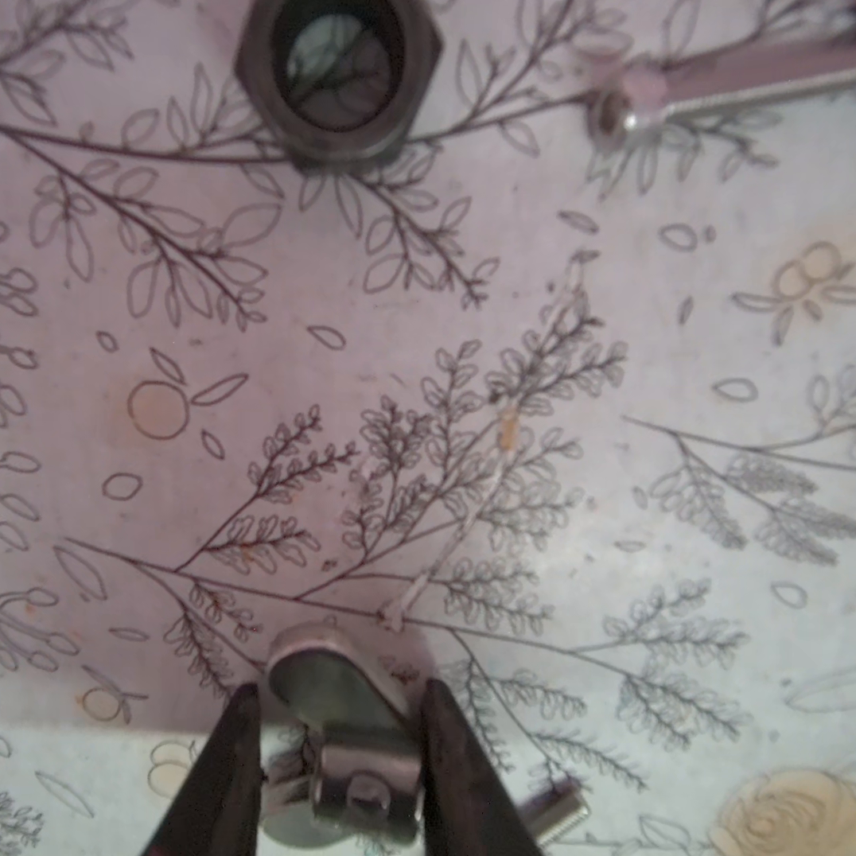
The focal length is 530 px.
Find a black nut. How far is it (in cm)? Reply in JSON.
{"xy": [341, 44], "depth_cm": 6.7}
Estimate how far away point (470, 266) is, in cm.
7.6
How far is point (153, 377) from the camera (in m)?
0.081
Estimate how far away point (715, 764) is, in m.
0.101
